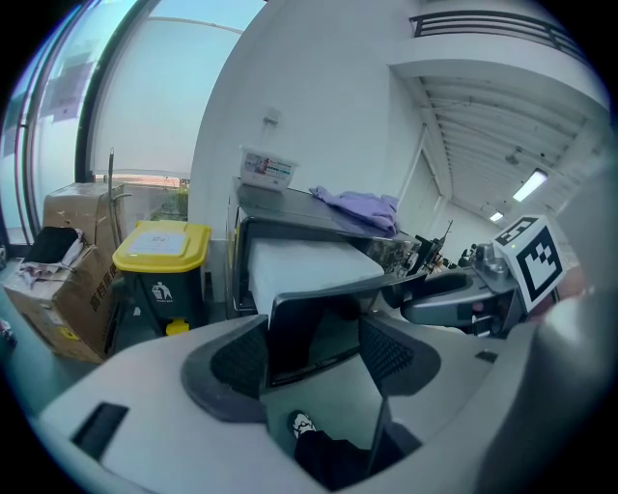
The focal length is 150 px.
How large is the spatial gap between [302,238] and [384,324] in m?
0.141

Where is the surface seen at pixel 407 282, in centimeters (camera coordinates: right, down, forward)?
(8.7, 3.4, 11.6)

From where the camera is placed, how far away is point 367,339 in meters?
0.075

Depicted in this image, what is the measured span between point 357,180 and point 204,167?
3.954ft

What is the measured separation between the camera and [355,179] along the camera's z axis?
124.4cm

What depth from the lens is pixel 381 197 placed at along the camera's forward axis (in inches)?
17.06

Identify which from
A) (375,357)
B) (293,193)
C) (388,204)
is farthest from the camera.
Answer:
(293,193)

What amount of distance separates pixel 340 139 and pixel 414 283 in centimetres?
119.9

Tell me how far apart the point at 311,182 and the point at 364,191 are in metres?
0.652

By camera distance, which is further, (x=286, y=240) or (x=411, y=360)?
(x=286, y=240)

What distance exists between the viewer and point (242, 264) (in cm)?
16.7

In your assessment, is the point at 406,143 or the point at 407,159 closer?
the point at 406,143

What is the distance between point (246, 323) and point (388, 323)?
0.075 metres

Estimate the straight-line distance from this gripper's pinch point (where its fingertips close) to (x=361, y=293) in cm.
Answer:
3.8

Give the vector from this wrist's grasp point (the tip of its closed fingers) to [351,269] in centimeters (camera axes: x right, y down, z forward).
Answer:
(3.1, -2.9, 3.0)

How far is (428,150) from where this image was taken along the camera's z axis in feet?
6.262

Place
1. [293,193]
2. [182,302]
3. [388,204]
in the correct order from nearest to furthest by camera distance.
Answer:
[388,204], [293,193], [182,302]

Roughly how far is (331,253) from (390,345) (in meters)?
0.104

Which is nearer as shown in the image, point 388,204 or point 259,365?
point 259,365

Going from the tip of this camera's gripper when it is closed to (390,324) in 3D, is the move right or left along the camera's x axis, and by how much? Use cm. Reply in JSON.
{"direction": "right", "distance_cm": 3.4}

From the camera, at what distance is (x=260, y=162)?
1.068 ft

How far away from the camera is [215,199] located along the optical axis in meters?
0.722

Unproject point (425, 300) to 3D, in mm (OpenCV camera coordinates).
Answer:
(119, 58, 124)

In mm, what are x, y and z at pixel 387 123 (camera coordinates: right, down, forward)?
(764, -1225, 1098)

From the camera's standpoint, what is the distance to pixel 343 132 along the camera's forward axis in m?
0.942

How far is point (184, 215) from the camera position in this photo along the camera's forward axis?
87.6 centimetres

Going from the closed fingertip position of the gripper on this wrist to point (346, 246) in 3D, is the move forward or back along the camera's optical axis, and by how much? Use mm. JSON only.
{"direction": "forward", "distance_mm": 110}
